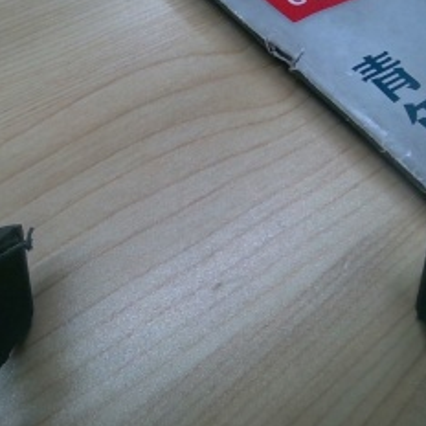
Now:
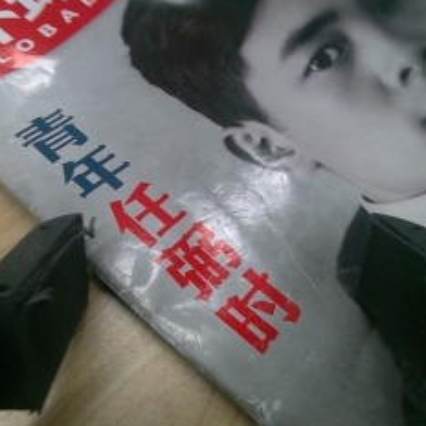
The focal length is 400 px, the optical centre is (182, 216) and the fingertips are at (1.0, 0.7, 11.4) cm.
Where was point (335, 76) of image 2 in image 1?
out of view
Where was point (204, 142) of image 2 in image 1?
out of view
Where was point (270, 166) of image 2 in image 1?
out of view
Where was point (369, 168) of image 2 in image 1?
out of view
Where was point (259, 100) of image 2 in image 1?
out of view
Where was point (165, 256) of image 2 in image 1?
out of view
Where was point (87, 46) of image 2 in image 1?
out of view
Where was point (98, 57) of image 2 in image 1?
[411, 7]
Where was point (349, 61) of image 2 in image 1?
out of view
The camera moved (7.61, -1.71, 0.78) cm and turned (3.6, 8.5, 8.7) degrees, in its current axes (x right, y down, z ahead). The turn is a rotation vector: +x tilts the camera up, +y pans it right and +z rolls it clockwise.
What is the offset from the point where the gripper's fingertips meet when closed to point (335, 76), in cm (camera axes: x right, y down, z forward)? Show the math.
In image 1: out of view, so can't triangulate
Depth: about 12.8 cm
Right of the camera = (x - centre x) * depth / focal length = (335 - 182) * 12.8 / 400 = 4.9 cm
Down from the camera = (y - centre y) * depth / focal length = (76 - 216) * 12.8 / 400 = -4.5 cm
Offset = (right, down, depth) - fingertips = (4.9, -4.5, 12.8) - (1.0, 0.7, 11.4) = (3.9, -5.2, 1.4) cm
Would the fingertips close on that exact spot? no
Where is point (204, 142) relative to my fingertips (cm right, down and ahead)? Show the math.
In image 1: out of view, so can't triangulate
Depth: about 11.4 cm
Right of the camera = (x - centre x) * depth / focal length = (204 - 182) * 11.4 / 400 = 0.6 cm
Down from the camera = (y - centre y) * depth / focal length = (142 - 216) * 11.4 / 400 = -2.1 cm
Offset = (right, down, depth) - fingertips = (0.6, -2.1, 11.4) - (1.0, 0.7, 11.4) = (-0.4, -2.8, 0.0) cm
Would the fingertips close on that exact spot? no
